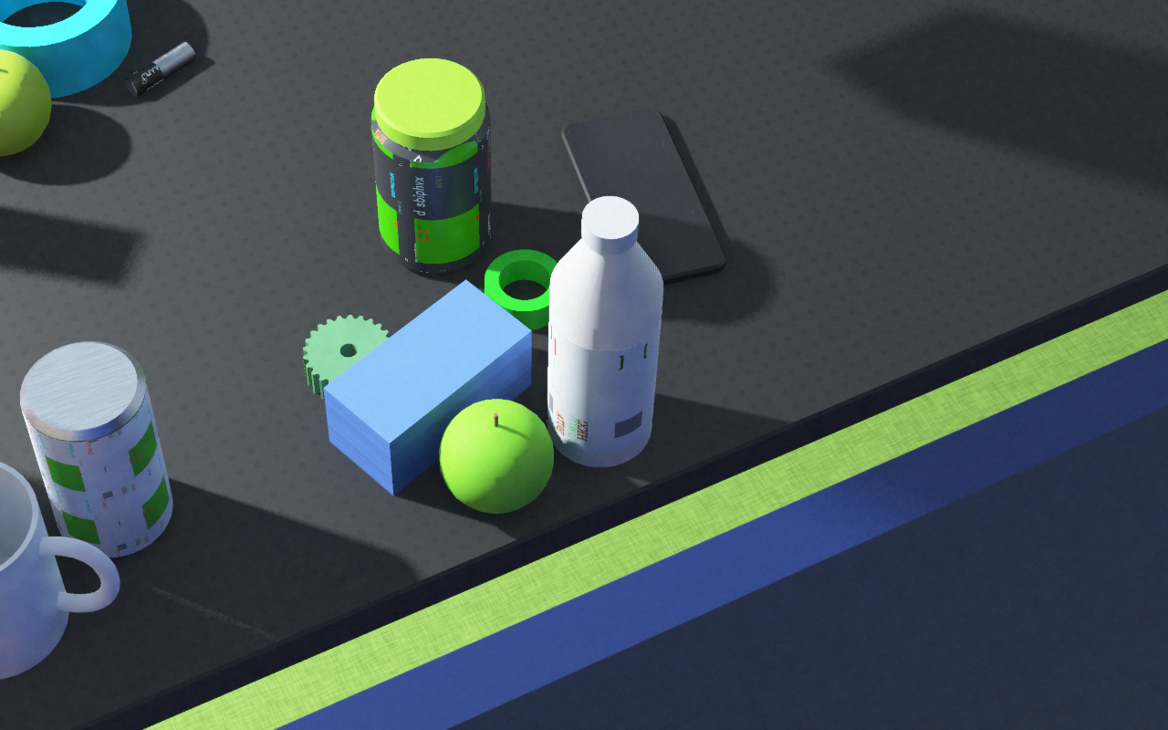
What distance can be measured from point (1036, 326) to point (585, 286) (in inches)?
13.36

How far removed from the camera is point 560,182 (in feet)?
4.59

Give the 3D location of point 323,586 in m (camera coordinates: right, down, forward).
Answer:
(-0.146, 0.124, 1.208)

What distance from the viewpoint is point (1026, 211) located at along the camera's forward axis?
1393 millimetres

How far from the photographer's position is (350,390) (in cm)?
122.6

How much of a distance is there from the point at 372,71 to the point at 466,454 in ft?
1.20

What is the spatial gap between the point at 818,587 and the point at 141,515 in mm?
669

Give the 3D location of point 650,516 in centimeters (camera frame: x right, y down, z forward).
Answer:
(6.9, 15.9, 225.5)

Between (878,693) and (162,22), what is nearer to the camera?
(878,693)

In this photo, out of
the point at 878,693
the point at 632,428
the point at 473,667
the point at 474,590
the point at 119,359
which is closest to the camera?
the point at 473,667

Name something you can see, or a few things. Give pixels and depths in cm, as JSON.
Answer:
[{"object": "mug", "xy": [38, 578], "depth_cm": 113.1}, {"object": "battery", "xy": [160, 68], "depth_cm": 143.3}]

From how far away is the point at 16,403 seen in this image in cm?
127.9

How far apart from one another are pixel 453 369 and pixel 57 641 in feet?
0.88

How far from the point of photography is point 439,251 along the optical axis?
1.32 m

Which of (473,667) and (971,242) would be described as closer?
(473,667)

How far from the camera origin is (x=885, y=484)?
604 millimetres

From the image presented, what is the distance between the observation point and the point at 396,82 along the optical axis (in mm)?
1272

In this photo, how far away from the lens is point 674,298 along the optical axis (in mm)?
1341
